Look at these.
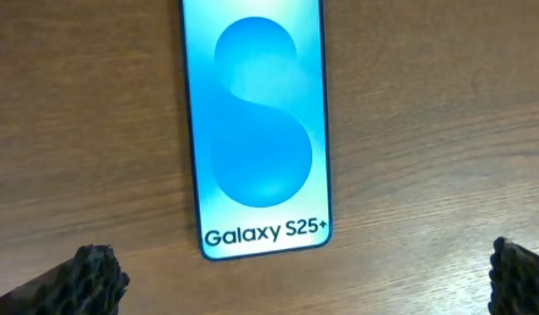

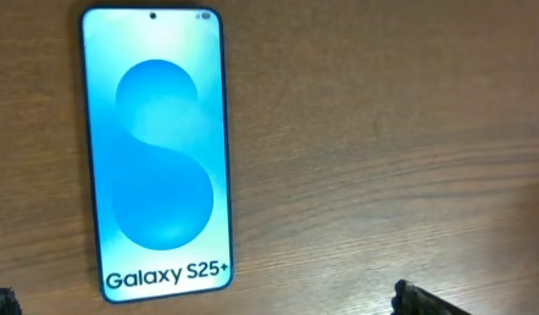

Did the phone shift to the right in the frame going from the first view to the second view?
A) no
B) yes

A)

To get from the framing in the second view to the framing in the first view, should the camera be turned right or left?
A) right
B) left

B)

